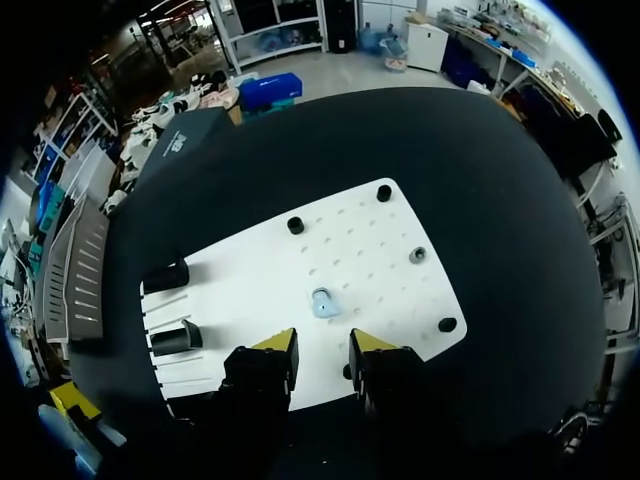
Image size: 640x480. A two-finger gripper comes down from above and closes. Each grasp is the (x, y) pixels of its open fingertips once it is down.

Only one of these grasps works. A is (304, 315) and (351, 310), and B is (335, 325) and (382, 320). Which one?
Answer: A

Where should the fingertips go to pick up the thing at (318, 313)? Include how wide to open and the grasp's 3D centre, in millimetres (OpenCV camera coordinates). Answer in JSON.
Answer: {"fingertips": [[302, 306], [353, 305]], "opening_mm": 36, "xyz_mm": [2, 39, 146]}

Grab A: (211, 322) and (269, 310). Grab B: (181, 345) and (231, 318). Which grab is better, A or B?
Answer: B

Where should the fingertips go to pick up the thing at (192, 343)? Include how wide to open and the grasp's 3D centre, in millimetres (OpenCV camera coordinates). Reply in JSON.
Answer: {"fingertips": [[183, 337], [229, 330]], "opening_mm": 52, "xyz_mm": [-99, 69, 144]}

